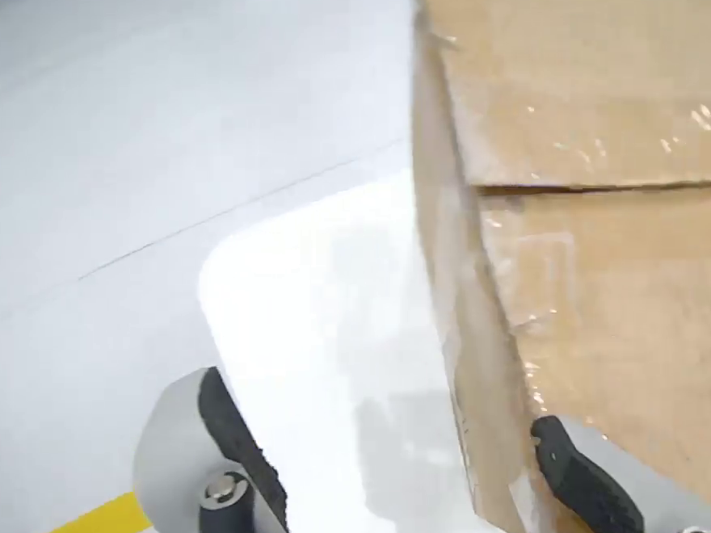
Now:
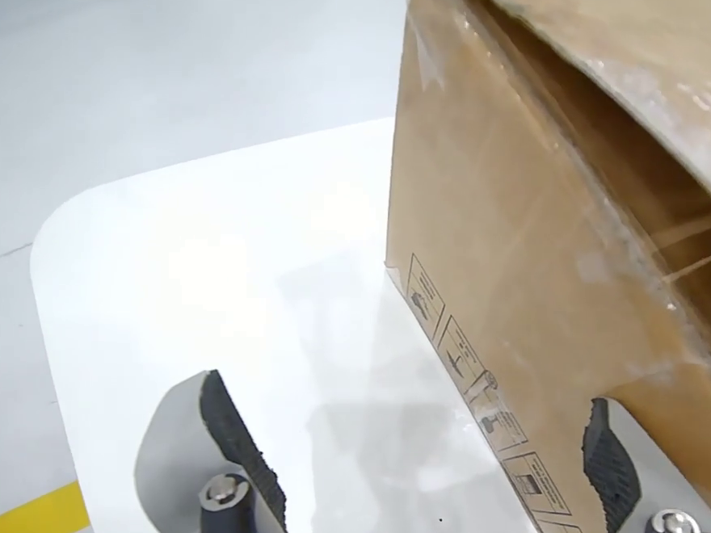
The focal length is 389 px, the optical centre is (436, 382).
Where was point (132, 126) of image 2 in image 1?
[198, 143]
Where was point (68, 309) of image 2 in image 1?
[233, 332]
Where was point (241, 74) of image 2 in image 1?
[290, 83]
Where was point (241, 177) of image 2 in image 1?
[350, 214]
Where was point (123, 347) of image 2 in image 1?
[279, 360]
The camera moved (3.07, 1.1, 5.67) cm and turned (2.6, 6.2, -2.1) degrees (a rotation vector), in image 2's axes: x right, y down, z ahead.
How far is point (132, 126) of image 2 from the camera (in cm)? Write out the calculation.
Same point in image 1: (198, 143)
Lens distortion: too large to triangulate
Depth ≈ 95.0 cm
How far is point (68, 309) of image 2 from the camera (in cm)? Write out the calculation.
Same point in image 1: (233, 332)
Lens distortion: too large to triangulate
Depth ≈ 20.5 cm
